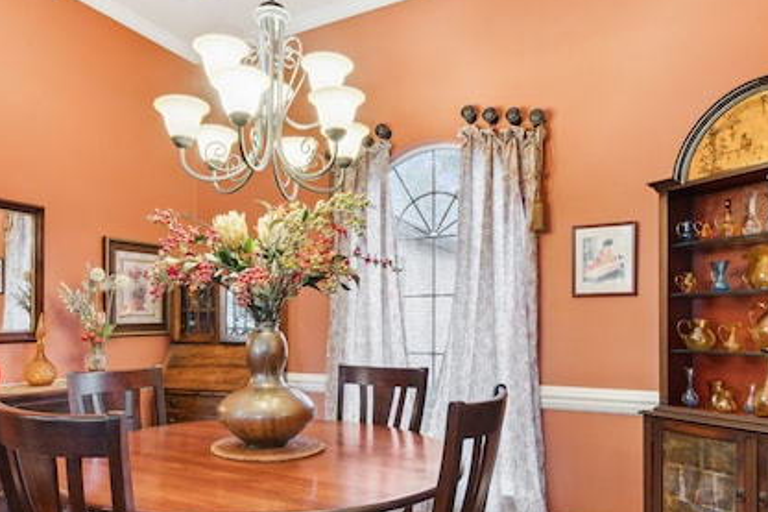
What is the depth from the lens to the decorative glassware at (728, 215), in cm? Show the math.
Edges: (724, 199), (737, 235)
True size across the view ≈ 17.8 cm
Size in pixels = √((737 - 724)² + (235 - 199)²) = 38 px
Focal length ≈ 580 px
Depth = focal length × true size / size in pixels = 580 × 17.8 / 38 = 271.7 cm
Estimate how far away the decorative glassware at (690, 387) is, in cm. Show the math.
Edges: (690, 365), (690, 407)
True size across the view ≈ 19.5 cm
Size in pixels = 407 - 365 = 42 px
Depth = focal length × true size / size in pixels = 580 × 19.5 / 42 = 269.3 cm
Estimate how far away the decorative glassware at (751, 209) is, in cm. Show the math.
Edges: (752, 190), (752, 234)
True size across the view ≈ 19.7 cm
Size in pixels = 234 - 190 = 44 px
Depth = focal length × true size / size in pixels = 580 × 19.7 / 44 = 259.7 cm
